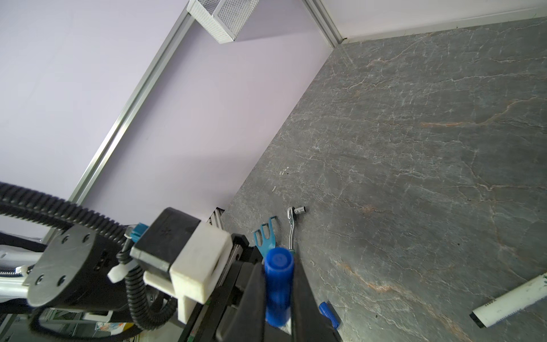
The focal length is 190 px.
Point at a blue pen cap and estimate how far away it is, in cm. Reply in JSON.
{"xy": [280, 260], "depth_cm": 8.2}
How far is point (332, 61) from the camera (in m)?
0.62
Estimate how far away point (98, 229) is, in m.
0.12
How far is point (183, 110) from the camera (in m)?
0.57
